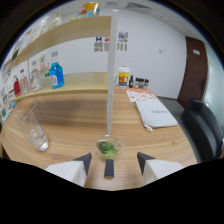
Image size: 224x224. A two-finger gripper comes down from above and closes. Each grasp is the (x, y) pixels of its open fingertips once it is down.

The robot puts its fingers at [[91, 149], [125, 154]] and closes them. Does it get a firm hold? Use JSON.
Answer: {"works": true}

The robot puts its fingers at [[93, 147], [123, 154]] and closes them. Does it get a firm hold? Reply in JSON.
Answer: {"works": true}

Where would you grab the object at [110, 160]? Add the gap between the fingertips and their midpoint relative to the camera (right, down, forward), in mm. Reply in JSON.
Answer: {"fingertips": [[92, 148], [123, 156]], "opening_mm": 84, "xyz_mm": [-11, 103, 209]}

